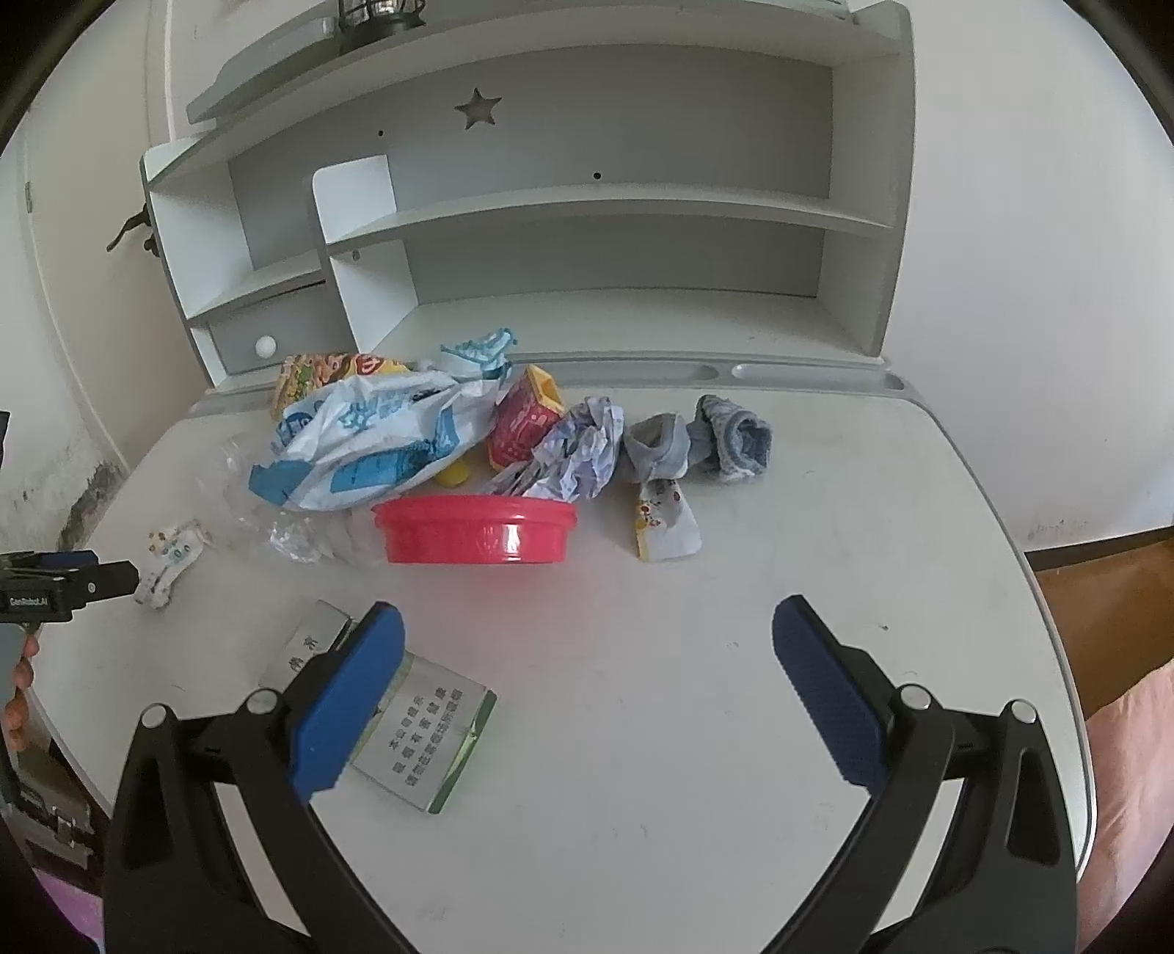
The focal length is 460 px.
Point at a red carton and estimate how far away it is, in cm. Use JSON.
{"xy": [523, 426], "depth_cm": 23.6}
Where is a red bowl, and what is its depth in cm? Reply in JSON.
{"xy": [475, 538], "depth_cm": 14.5}
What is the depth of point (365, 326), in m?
0.398
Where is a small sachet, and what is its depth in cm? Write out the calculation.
Position in the image: (665, 523)
Endpoints: (634, 524), (693, 516)
Size in pixels = √((693 - 634)² + (524 - 516)²) = 60 px
True size ≈ 2.8 cm
Depth = focal length × true size / size in pixels = 460 × 2.8 / 60 = 21.5 cm
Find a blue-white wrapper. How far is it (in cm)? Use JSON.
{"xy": [375, 441], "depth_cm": 18.5}
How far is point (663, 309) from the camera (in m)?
0.419
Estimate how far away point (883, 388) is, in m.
0.299
